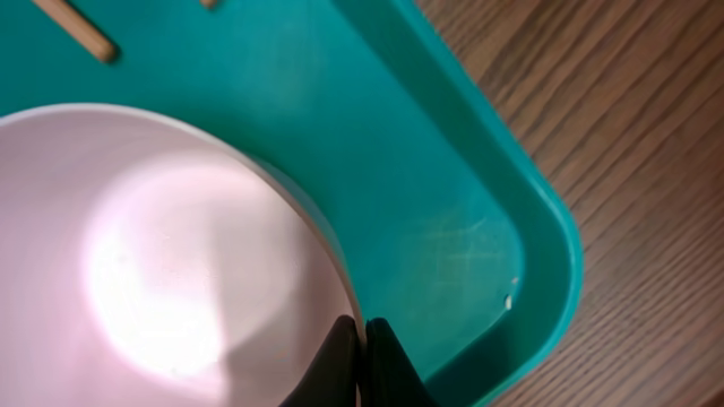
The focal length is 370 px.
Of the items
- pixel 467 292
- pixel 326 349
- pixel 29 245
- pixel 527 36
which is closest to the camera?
pixel 326 349

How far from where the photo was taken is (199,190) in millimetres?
123

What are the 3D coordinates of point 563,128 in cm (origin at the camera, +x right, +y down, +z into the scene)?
(7.6, -2.9, 13.9)

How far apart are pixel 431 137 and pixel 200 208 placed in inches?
3.34

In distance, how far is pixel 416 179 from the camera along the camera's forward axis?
5.42 inches

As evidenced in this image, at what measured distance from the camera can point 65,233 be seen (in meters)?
0.110

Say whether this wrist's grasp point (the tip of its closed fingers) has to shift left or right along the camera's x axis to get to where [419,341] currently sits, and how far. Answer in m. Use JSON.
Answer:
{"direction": "right", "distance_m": 0.025}

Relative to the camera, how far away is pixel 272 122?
13.0cm

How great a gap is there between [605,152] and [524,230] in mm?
44

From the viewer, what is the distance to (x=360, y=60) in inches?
4.98

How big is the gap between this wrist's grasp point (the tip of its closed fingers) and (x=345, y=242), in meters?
0.051

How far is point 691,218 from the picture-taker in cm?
15.0

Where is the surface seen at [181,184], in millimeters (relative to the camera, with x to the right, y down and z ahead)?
(-60, -7, 121)

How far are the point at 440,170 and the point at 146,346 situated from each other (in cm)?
12.4

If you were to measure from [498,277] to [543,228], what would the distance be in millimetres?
28

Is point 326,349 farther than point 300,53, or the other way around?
point 300,53

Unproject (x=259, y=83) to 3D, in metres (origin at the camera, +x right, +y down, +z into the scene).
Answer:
(-0.036, -0.042, 0.127)

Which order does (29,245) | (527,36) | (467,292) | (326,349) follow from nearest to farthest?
(326,349), (29,245), (527,36), (467,292)

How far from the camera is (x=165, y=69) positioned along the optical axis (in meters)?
0.124

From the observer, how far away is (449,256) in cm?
14.6

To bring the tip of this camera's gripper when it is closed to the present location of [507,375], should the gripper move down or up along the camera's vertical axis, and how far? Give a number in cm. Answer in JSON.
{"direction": "down", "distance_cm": 3.4}

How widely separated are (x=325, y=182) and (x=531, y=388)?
0.434 feet

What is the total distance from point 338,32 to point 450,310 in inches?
4.53

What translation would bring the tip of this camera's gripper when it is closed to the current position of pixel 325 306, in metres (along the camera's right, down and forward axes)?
(-0.012, 0.002, 0.034)

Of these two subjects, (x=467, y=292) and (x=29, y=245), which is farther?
(x=467, y=292)

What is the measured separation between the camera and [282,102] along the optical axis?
5.06 inches
